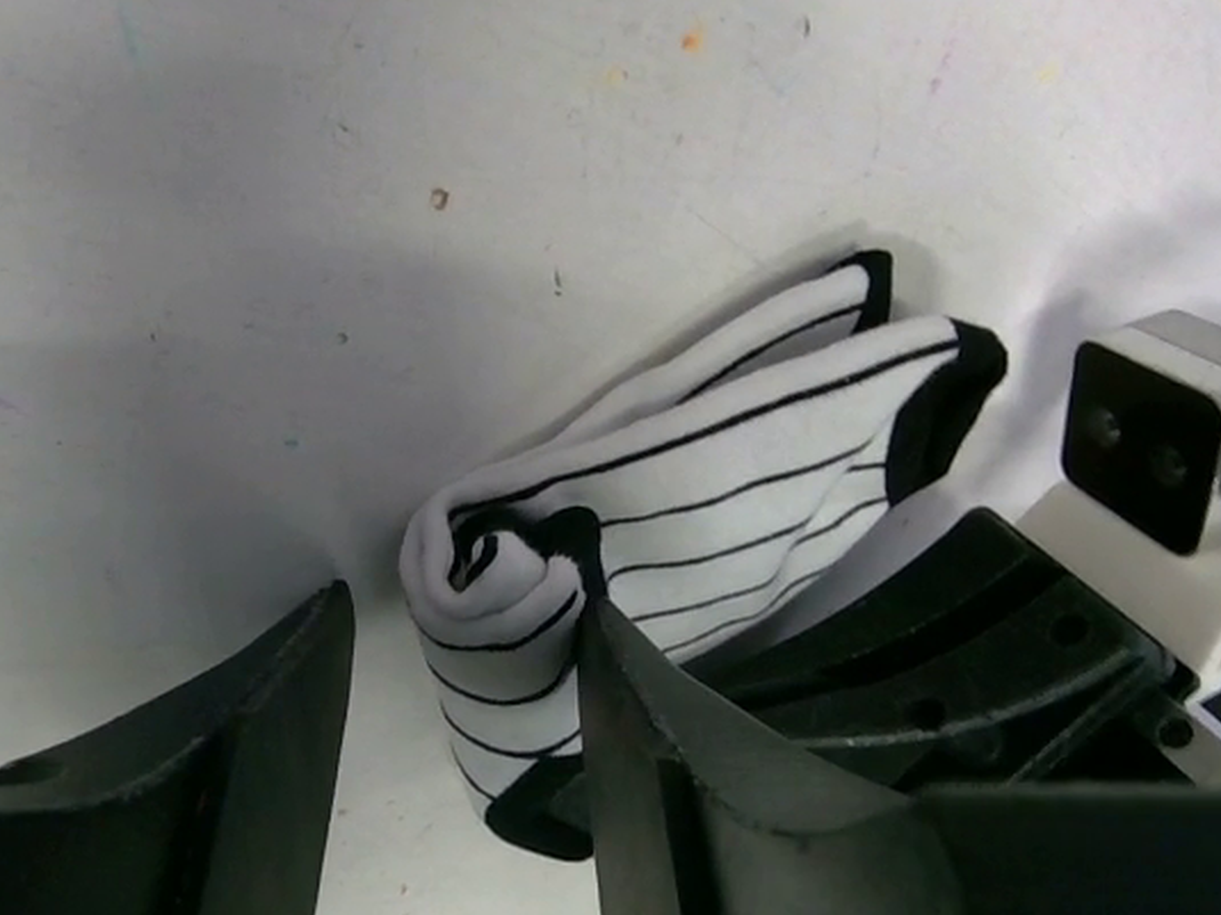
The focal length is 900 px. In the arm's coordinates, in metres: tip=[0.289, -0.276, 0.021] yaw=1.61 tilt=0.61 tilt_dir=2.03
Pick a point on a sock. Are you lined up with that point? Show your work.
Sock: pixel (722, 475)
Going straight down, the gripper lands at: (463, 611)
Error right in the image ≈ 0.053 m
Error up in the image ≈ 0.010 m
Image right, in the arm's axes = (cos(yaw), sin(yaw)) = (cos(1.61), sin(1.61)) = (-0.039, 0.999)
Image up, in the arm's axes = (-sin(yaw), cos(yaw)) = (-0.999, -0.039)
Move = error right × image right + error up × image up = 0.053 × (-0.039, 0.999) + 0.010 × (-0.999, -0.039) = (-0.012, 0.053) m
Target = tip + move = (0.289, -0.276) + (-0.012, 0.053) = (0.277, -0.223) m
Distance to move = √((-0.012)² + 0.053²) = 0.054 m
Lined up (within 0.02 m)? 0.054 ≥ 0.02, so no
